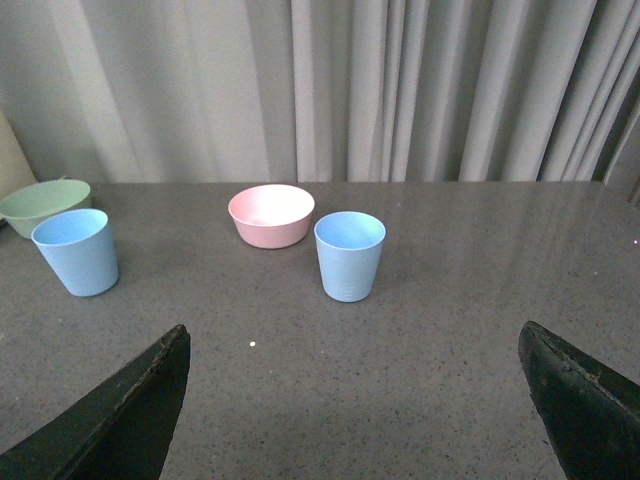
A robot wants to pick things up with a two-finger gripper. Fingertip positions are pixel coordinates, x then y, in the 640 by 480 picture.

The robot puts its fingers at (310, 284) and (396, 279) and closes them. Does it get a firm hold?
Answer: No

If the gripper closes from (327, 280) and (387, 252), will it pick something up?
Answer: Yes

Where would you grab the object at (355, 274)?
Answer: [[316, 268], [384, 259]]

